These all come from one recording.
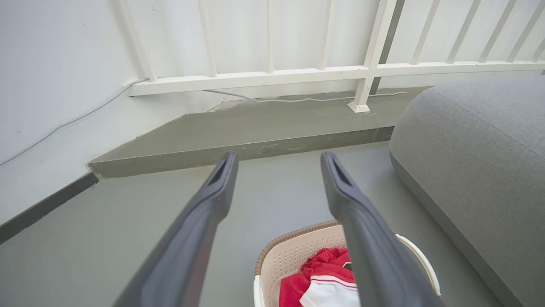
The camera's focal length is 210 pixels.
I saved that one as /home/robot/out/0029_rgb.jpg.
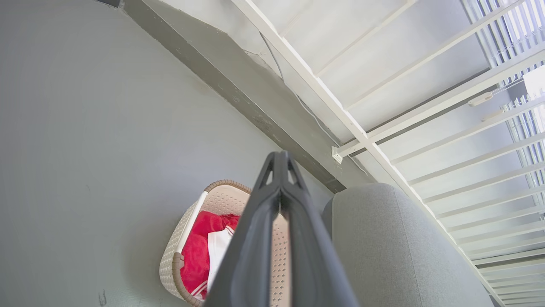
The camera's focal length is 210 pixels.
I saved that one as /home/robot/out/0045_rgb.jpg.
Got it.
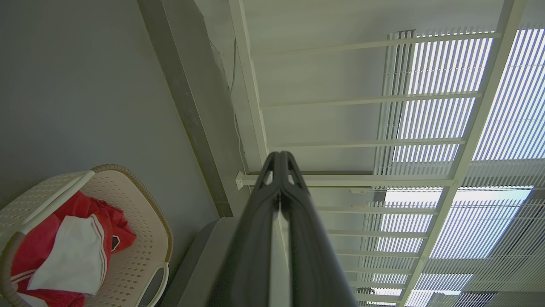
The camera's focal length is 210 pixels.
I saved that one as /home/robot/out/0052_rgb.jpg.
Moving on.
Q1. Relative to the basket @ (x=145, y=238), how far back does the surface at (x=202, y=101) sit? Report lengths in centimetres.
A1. ~27.1 cm

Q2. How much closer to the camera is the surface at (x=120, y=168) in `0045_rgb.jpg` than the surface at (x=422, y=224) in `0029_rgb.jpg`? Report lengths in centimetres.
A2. 11.5 cm

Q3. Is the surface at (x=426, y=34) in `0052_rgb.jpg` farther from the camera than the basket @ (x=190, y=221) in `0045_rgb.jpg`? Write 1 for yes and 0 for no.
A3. 1

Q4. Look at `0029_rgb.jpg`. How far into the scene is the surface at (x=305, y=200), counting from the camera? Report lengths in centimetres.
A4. ~61.5 cm

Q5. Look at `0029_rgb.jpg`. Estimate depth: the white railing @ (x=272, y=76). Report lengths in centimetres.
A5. ~70.7 cm

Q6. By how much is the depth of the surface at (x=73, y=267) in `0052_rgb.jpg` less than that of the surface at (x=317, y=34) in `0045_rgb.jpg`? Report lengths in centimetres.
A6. 54.1 cm

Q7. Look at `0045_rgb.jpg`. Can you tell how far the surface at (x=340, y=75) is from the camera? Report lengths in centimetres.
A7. ~93.5 cm

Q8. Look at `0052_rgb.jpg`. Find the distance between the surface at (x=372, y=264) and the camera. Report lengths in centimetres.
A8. ~121.4 cm

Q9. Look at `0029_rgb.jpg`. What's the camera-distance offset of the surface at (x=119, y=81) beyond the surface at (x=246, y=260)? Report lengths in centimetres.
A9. ~12.2 cm

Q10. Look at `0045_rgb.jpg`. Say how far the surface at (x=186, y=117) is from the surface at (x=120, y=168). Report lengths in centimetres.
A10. ~22.7 cm

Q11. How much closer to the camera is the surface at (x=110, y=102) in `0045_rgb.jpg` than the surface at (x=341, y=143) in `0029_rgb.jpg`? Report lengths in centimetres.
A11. 31.5 cm

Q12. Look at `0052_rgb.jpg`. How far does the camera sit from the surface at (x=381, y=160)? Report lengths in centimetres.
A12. ~95.4 cm

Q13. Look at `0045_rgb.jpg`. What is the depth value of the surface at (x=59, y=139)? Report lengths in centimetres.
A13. ~37.6 cm

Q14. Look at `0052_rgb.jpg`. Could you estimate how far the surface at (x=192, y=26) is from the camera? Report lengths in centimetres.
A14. ~69.7 cm

